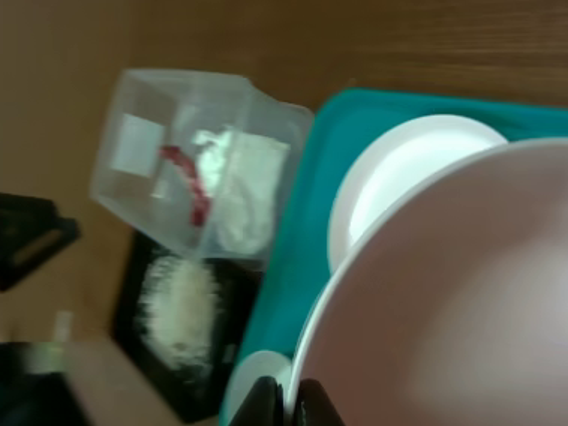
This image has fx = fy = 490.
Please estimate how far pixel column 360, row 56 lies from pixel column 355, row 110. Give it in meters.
0.060 meters
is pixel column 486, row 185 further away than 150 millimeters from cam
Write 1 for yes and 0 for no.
0
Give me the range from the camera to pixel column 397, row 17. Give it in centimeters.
47.2 centimeters
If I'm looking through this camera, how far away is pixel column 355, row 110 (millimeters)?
486 millimeters
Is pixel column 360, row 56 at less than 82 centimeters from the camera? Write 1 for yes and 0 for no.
1
